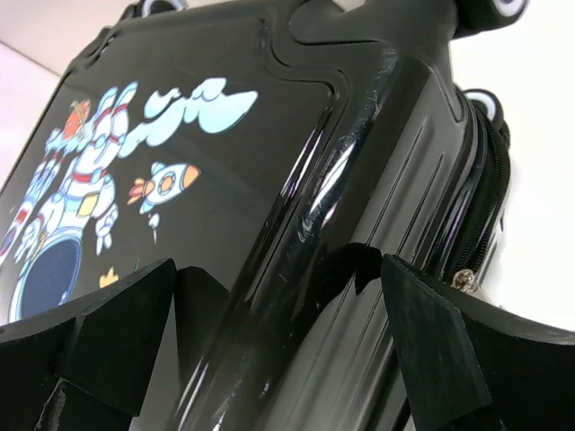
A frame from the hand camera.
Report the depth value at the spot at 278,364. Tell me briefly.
The depth is 0.118 m.

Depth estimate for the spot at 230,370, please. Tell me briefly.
Depth: 0.117 m.

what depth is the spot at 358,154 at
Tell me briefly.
That's 0.123 m.

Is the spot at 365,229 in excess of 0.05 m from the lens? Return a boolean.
True

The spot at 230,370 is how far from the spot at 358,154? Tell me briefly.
0.085 m or so.

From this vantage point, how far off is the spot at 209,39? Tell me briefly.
Around 0.206 m.

